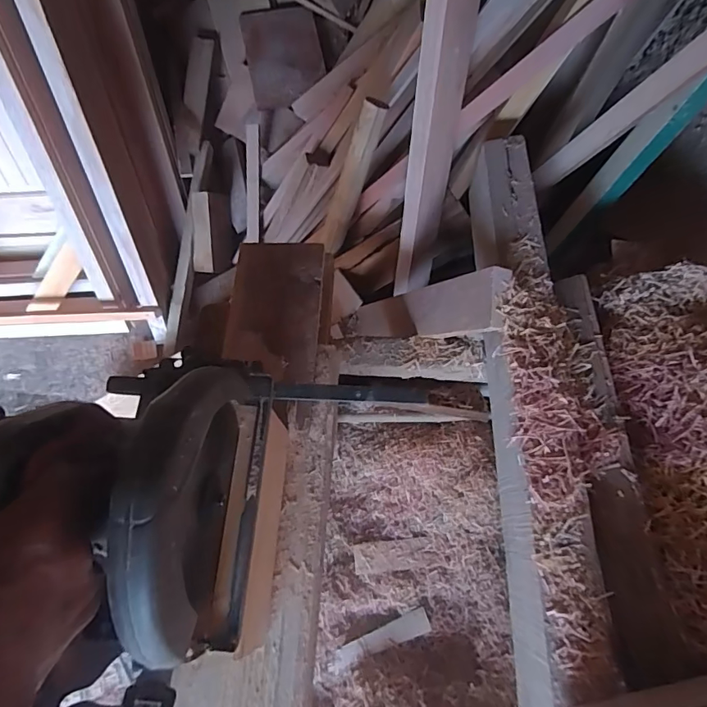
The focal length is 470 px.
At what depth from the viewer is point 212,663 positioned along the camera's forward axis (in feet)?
1.57

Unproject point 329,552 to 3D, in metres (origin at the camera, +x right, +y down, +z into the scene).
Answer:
(-0.056, 0.461, 1.087)

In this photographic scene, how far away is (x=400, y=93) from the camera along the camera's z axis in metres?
0.84

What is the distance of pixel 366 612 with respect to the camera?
3.453ft

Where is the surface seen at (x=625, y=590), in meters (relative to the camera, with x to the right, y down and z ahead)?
(0.294, 0.256, 0.507)

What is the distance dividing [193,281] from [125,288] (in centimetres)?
17.0

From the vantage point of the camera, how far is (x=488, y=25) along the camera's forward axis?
29.82 inches

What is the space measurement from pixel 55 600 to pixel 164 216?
1.19 m

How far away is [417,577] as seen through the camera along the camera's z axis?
1051mm

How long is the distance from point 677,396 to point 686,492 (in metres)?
0.11

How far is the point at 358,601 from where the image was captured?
1055 millimetres

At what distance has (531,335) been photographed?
55.8 cm

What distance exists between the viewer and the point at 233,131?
53.80 inches

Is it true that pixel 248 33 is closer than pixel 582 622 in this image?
No

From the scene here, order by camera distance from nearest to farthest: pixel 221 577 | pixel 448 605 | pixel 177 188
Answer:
pixel 221 577
pixel 448 605
pixel 177 188

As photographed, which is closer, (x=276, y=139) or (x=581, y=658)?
(x=581, y=658)

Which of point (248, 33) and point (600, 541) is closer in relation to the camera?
point (600, 541)

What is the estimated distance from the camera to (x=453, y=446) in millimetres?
1074

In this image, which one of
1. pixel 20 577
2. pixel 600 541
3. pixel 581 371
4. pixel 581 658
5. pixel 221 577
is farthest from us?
pixel 581 371

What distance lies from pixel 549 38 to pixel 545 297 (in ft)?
1.12

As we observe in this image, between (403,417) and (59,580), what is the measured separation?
888mm

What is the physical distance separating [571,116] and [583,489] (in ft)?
2.13

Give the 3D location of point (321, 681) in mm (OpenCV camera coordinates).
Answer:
(-70, 708, 1013)
